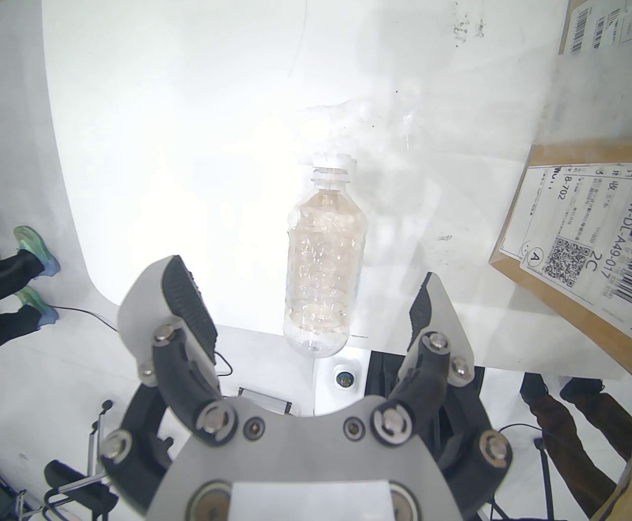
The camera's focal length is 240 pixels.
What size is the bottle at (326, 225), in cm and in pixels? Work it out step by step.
True span: about 17.5 cm
Edge pixels: (321, 357), (330, 155)
Span in pixels = sqrt((330 - 321)^2 + (357 - 155)^2) = 202 px
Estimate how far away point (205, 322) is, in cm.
10.7
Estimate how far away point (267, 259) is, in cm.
26.2
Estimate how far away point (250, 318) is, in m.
0.296
